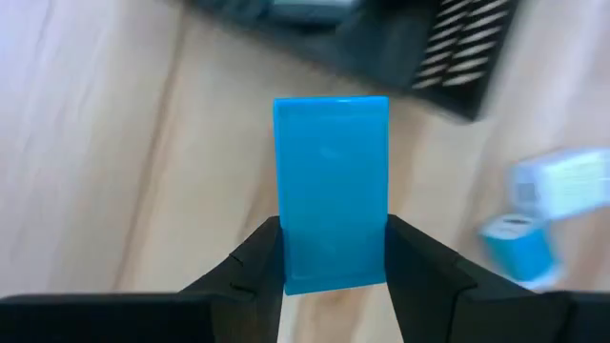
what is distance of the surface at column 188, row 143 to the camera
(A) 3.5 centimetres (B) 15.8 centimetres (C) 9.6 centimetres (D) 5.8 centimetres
B
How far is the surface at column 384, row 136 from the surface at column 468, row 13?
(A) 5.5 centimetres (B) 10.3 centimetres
B
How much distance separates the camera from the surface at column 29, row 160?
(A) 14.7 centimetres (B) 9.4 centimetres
A
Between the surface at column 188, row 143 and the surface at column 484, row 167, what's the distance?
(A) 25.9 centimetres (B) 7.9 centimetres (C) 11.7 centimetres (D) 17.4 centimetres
D
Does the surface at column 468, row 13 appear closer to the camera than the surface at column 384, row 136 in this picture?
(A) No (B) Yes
A
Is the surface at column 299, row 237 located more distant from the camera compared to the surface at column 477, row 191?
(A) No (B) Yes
A
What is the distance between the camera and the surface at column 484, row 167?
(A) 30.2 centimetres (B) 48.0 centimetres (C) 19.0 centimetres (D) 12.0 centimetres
C
